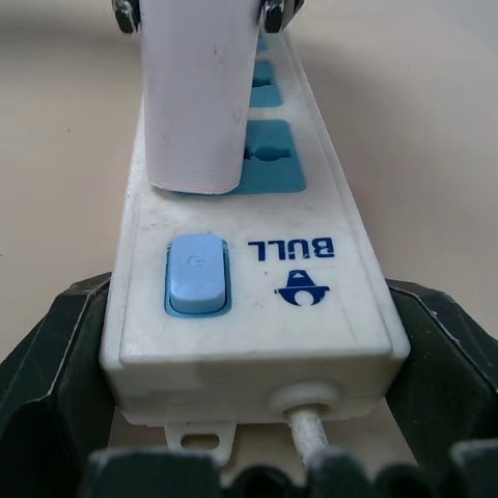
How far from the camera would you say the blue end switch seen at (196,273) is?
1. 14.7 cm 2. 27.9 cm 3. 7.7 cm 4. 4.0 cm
3. 7.7 cm

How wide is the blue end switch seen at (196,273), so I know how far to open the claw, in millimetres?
12 mm

